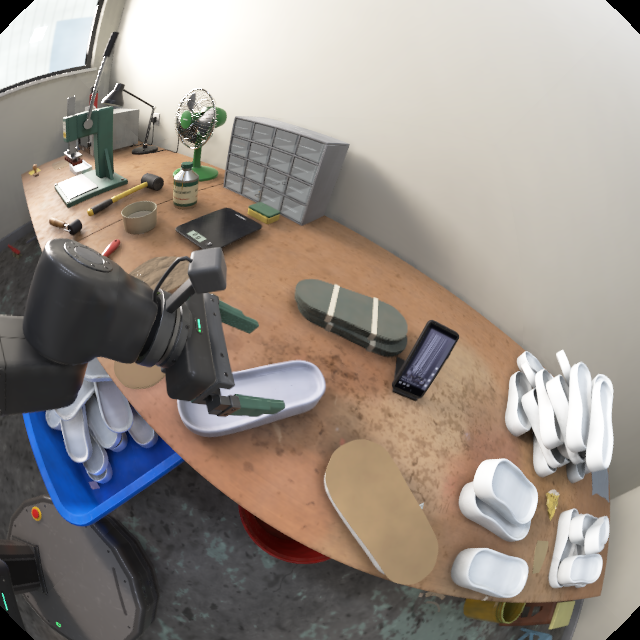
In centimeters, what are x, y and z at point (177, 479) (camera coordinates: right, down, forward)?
(-53.8, 60.2, 74.2)

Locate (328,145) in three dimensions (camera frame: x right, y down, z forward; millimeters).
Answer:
(25, -507, 633)

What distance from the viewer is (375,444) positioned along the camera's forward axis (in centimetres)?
38.6

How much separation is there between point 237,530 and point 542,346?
1367 millimetres

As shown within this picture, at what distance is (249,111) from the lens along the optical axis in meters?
0.824

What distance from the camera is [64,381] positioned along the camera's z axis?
0.124 m

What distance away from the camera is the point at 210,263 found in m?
0.158

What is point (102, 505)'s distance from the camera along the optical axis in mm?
339

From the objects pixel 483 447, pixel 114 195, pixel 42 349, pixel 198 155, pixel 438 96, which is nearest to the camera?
pixel 42 349

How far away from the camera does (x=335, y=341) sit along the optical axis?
0.548m

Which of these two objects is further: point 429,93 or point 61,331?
point 429,93

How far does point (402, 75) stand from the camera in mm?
523

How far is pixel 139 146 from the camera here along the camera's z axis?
3.644ft

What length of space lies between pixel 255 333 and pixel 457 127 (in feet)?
2.698

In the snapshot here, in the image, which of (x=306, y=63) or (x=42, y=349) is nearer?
(x=42, y=349)

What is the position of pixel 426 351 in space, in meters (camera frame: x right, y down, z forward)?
(0.206, 0.061, 0.469)

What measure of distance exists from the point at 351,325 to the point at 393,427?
0.739 ft

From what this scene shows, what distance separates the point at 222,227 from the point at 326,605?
1385 millimetres

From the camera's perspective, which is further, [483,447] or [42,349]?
[483,447]

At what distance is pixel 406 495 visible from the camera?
12.98 inches

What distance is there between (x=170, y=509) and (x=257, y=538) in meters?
0.395

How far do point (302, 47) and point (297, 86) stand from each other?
0.578 feet

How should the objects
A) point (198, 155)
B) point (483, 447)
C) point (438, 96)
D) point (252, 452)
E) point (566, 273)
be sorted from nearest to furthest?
point (252, 452)
point (483, 447)
point (438, 96)
point (566, 273)
point (198, 155)
